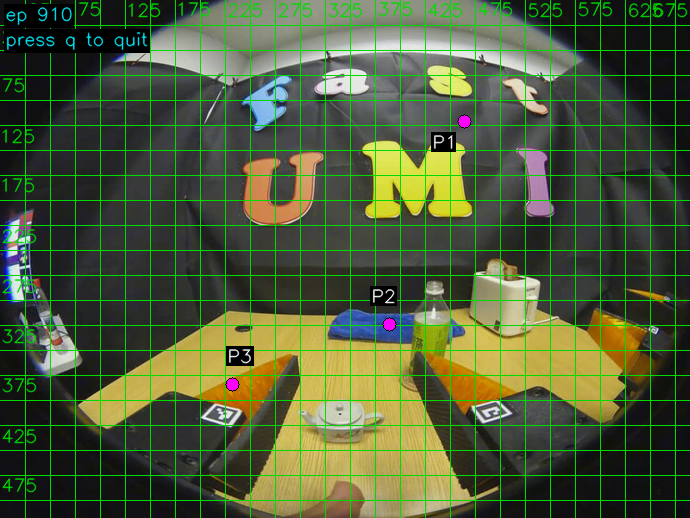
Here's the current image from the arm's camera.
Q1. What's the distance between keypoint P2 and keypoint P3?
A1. About 500 mm.

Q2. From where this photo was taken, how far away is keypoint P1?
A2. About 607 mm.

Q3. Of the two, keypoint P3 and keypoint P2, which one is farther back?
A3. Keypoint P2.

